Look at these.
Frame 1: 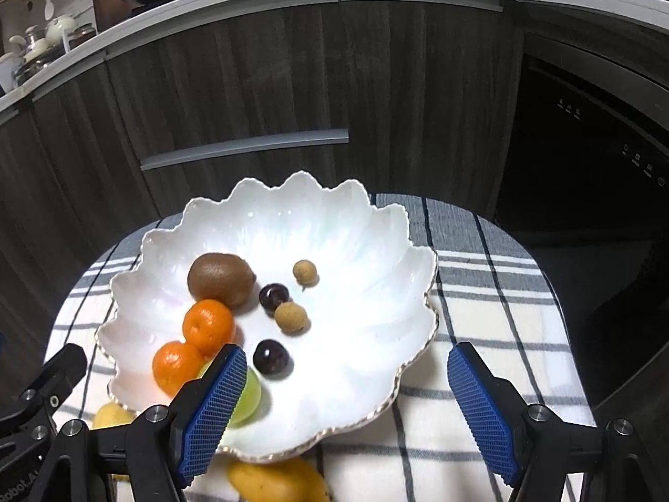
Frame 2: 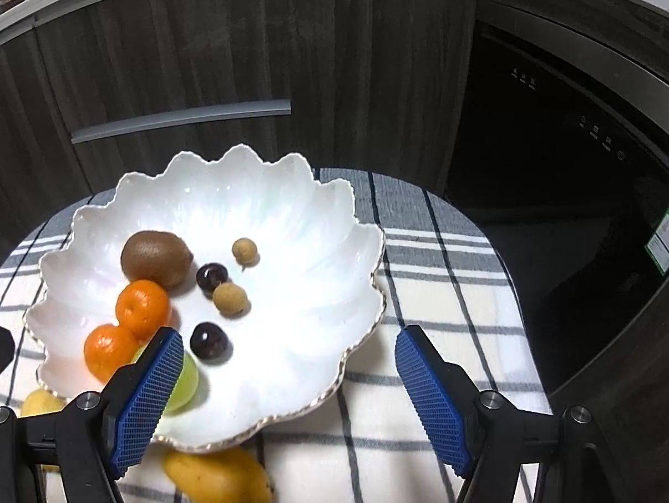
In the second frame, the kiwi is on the left.
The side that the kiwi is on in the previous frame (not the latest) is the left.
